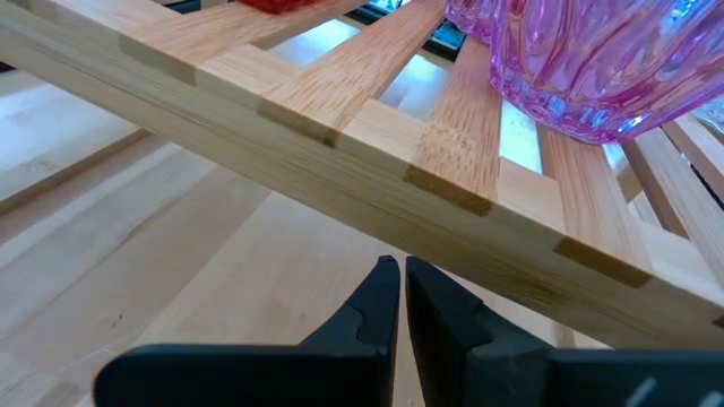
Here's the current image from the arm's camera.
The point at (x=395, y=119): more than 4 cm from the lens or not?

Yes

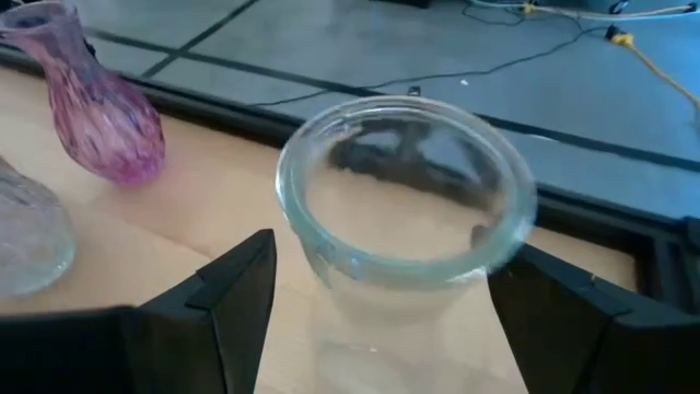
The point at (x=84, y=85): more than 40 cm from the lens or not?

No

